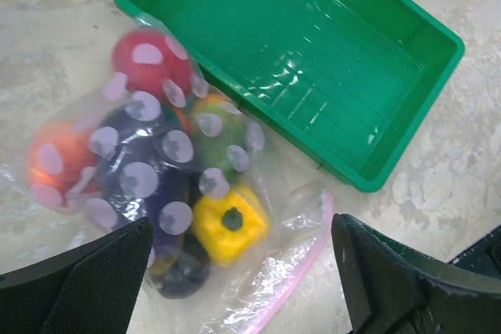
Operator: Approach-axis distance from fingertips to the yellow pepper at pixel (230,220), please.
Robot: 6.7 cm
Operator: What is the lateral distance, with direction, from the gripper tips to the yellow pepper at pixel (230,220)?
Robot: Left: 2.1 cm
